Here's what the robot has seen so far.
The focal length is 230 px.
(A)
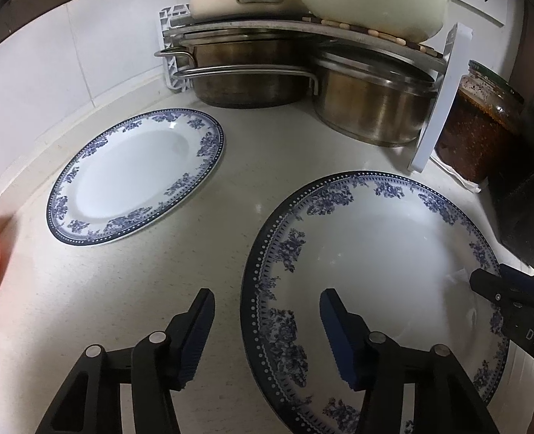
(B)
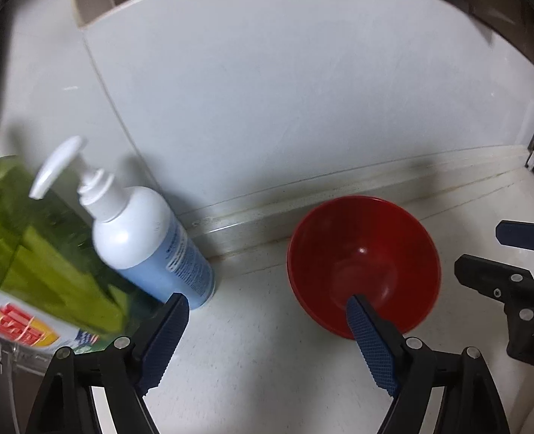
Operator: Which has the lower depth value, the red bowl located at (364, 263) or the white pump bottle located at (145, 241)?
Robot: The white pump bottle.
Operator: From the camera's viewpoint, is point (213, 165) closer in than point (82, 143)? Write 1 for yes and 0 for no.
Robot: 0
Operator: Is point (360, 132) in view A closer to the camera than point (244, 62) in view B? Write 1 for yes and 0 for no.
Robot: 0
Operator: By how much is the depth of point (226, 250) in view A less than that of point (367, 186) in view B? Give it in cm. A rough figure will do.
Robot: 7 cm.
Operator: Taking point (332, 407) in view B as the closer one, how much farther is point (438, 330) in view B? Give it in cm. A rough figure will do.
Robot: 2 cm.
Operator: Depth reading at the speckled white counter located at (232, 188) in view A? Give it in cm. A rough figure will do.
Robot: 19 cm.
